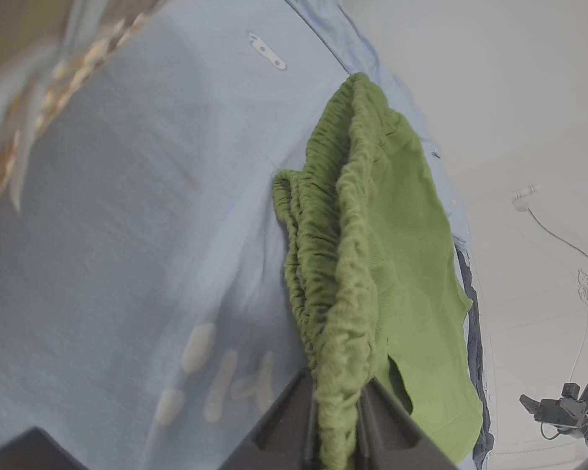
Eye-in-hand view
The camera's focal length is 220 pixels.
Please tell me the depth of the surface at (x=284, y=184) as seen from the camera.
I'd estimate 11.7 cm.
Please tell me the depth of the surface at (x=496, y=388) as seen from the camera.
I'd estimate 50.2 cm.
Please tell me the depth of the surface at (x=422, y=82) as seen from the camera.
I'd estimate 107.3 cm.
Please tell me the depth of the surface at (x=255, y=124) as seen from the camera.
I'd estimate 12.8 cm.
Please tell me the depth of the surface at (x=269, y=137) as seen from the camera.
I'd estimate 13.3 cm.
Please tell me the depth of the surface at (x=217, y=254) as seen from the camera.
I'd estimate 8.4 cm.
